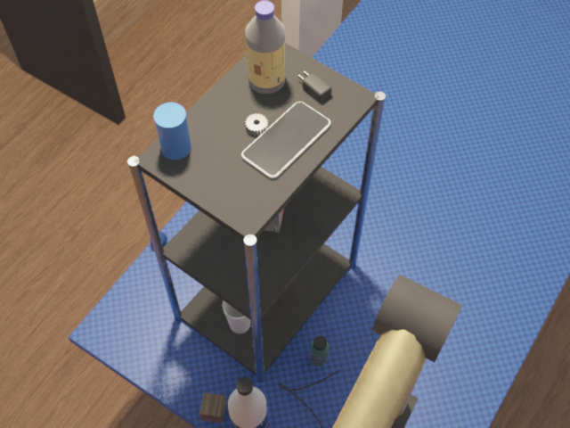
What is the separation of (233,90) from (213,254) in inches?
13.86

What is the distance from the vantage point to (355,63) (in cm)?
222.3

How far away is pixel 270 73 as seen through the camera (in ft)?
4.241

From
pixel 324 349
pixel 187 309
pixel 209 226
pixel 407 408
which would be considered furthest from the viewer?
pixel 187 309

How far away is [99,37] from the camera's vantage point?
99.93 inches

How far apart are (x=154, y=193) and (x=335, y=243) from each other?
103.7 centimetres

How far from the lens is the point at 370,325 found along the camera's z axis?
179.1cm

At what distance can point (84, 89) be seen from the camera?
2845mm

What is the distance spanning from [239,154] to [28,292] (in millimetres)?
1533

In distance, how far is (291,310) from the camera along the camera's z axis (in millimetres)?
1793

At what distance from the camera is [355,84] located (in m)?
1.348

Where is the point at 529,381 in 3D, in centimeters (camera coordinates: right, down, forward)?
(76.5, 52.2, 238.0)

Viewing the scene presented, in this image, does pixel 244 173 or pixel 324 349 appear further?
pixel 324 349

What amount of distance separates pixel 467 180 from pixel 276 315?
637mm

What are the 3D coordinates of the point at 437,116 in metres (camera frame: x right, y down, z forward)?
(0.426, -0.272, 2.121)

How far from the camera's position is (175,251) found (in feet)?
4.995

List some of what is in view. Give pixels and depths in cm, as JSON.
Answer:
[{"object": "bottle", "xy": [265, 50], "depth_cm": 124.4}, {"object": "cylinder", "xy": [173, 130], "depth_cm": 119.6}]

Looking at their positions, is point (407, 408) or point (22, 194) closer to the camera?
point (407, 408)
